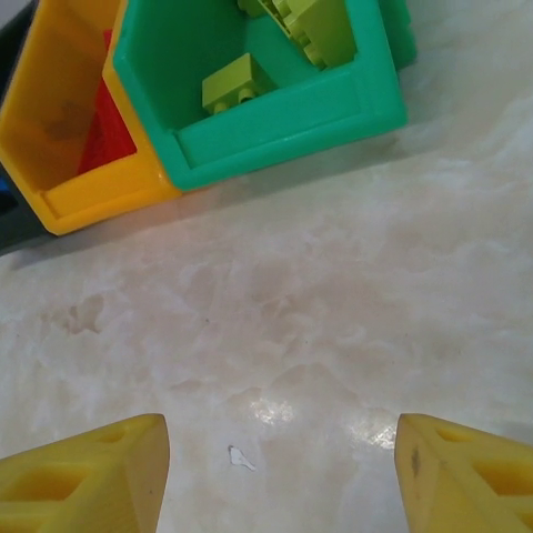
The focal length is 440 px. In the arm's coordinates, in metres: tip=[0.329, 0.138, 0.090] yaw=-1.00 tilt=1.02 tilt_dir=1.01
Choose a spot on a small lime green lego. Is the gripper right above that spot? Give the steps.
Small lime green lego: pixel (241, 80)
Spot straight below the gripper: (409, 448)
Offset right in the picture ≈ -0.050 m
Offset up in the picture ≈ 0.170 m
Picture right, in the arm's axes = (cos(yaw), sin(yaw)) = (cos(-1.00), sin(-1.00)) = (0.540, -0.841)
Picture up, in the arm's axes = (-sin(yaw), cos(yaw)) = (0.841, 0.540)
Move = offset right · picture right + offset up · picture up = -0.050 · (0.540, -0.841) + 0.170 · (0.841, 0.540) = (0.116, 0.134) m
Goal = tip + move = (0.329, 0.138) + (0.116, 0.134) = (0.445, 0.272) m
Distance to move = √(0.116² + 0.134²) = 0.177 m
Lined up (within 0.02 m)? 0.177 ≥ 0.02, so no
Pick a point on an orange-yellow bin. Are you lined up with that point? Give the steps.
Orange-yellow bin: pixel (39, 136)
Spot straight below the gripper: (409, 448)
Offset right in the picture ≈ -0.199 m
Offset up in the picture ≈ 0.191 m
Picture right, in the arm's axes = (cos(yaw), sin(yaw)) = (cos(-1.00), sin(-1.00)) = (0.540, -0.841)
Picture up, in the arm's axes = (-sin(yaw), cos(yaw)) = (0.841, 0.540)
Move = offset right · picture right + offset up · picture up = -0.199 · (0.540, -0.841) + 0.191 · (0.841, 0.540) = (0.053, 0.270) m
Goal = tip + move = (0.329, 0.138) + (0.053, 0.270) = (0.382, 0.408) m
Distance to move = √(0.053² + 0.270²) = 0.275 m
Lined up (within 0.02 m)? 0.275 ≥ 0.02, so no
